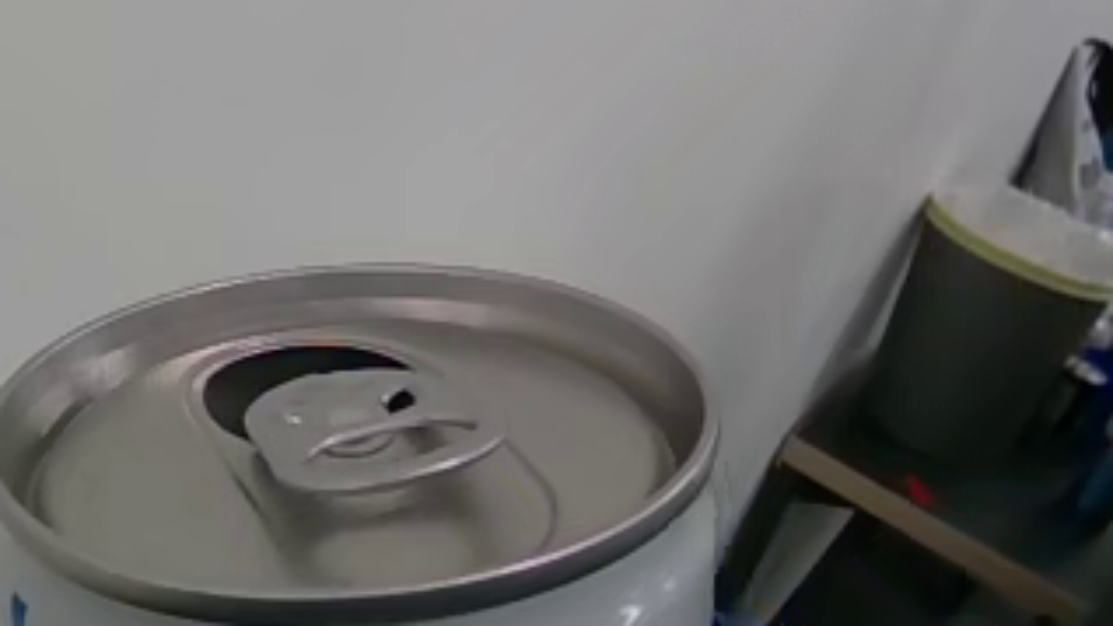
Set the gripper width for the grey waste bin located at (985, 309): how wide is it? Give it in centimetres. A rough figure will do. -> The width of the grey waste bin located at (985, 309) is 17 centimetres.
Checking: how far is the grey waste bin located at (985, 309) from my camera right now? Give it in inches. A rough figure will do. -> The grey waste bin located at (985, 309) has a depth from the camera of 53 inches.
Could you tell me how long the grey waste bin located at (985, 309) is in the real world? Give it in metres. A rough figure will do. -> Measured along its longest side, the grey waste bin located at (985, 309) is about 0.28 metres.
